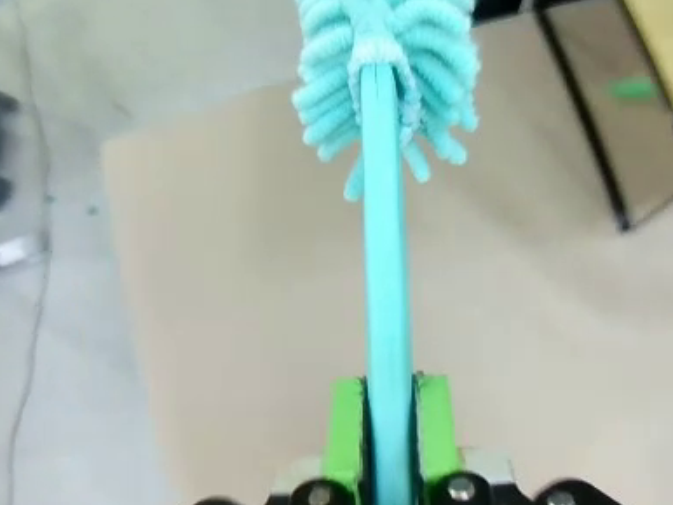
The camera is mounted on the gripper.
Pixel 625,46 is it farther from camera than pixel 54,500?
No.

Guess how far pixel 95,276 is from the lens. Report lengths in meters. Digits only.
1.49

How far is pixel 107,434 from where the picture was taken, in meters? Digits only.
1.41

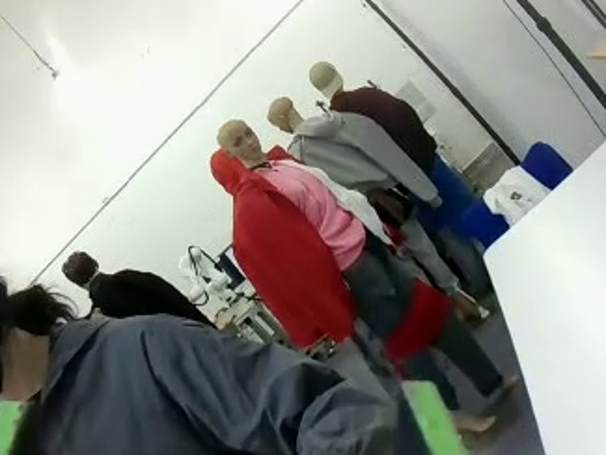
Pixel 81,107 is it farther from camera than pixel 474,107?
Yes.

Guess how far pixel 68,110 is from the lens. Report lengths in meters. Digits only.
4.70

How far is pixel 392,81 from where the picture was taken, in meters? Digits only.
4.51

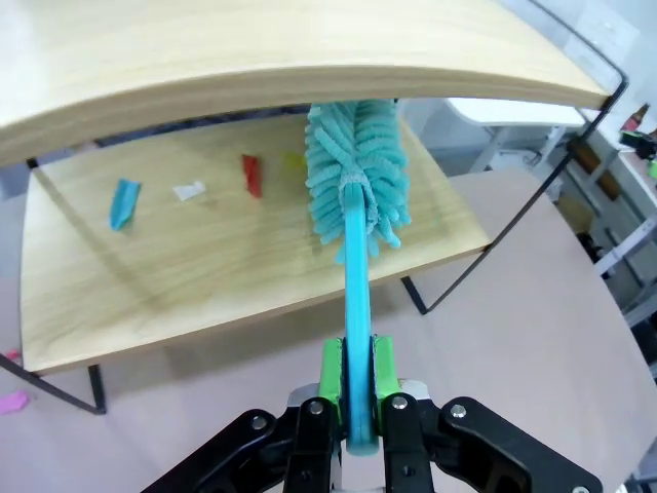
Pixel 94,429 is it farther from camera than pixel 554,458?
Yes.

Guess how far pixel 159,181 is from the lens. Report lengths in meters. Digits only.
0.29

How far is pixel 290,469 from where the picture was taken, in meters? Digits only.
0.08

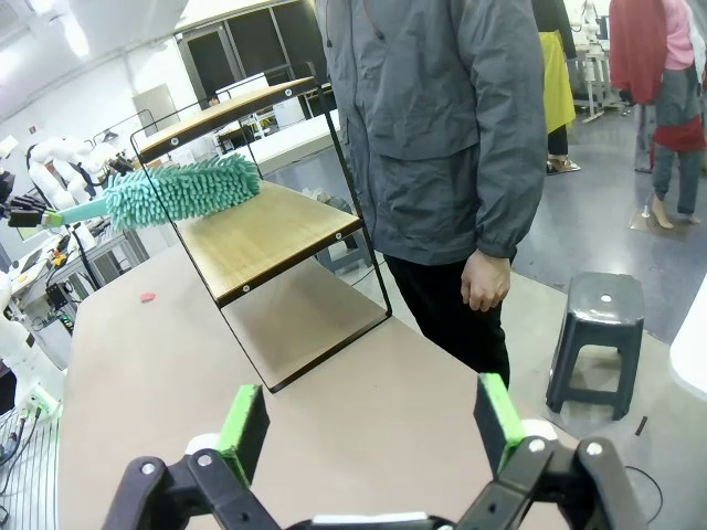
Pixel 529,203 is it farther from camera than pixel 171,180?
No.

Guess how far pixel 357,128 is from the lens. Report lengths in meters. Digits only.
0.69

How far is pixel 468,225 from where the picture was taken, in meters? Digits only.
0.66

